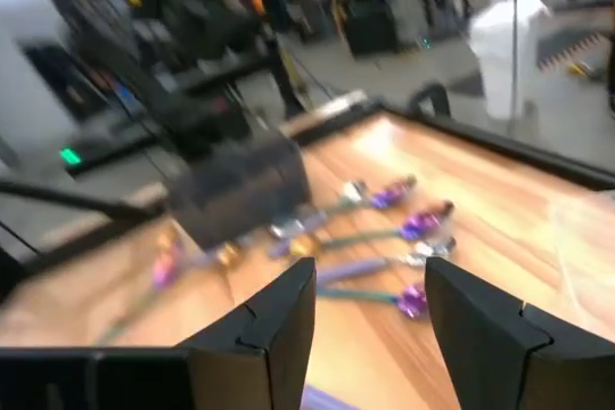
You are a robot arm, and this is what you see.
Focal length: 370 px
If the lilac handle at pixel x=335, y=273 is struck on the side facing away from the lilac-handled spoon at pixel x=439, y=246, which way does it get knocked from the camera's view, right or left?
Right
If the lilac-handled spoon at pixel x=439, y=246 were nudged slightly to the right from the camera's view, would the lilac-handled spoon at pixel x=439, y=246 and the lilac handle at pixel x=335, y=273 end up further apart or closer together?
Further apart
